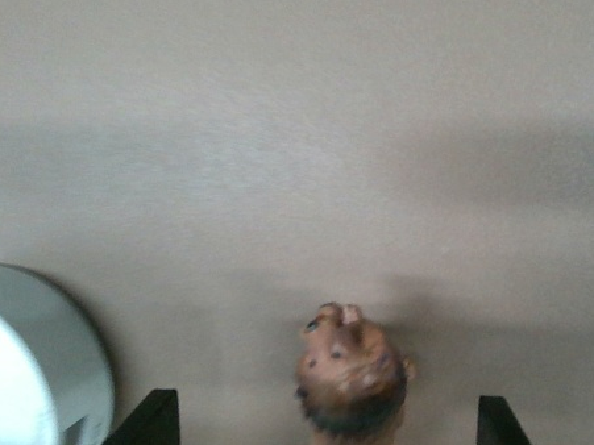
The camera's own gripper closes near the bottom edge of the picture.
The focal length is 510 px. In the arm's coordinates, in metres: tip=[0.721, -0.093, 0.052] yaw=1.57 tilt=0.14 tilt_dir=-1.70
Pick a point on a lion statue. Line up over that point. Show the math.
Lion statue: at (352, 418)
Spot straight below the gripper: (329, 425)
Gap right in the picture ≈ 0.011 m
Gap up in the picture ≈ 0.011 m
Picture right, in the arm's axes = (cos(yaw), sin(yaw)) = (cos(1.57), sin(1.57)) = (0.001, 1.000)
Picture up, in the arm's axes = (-sin(yaw), cos(yaw)) = (-1.000, 0.001)
Move = gap right * picture right + gap up * picture up = 0.011 * (0.001, 1.000) + 0.011 * (-1.000, 0.001) = (-0.011, 0.011) m
Target = tip + move = (0.721, -0.093) + (-0.011, 0.011) = (0.710, -0.082) m
Length of the move = sqrt((-0.011)^2 + 0.011^2) = 0.016 m
Lined up before moving (within 0.02 m)? 0.016 < 0.02, so yes
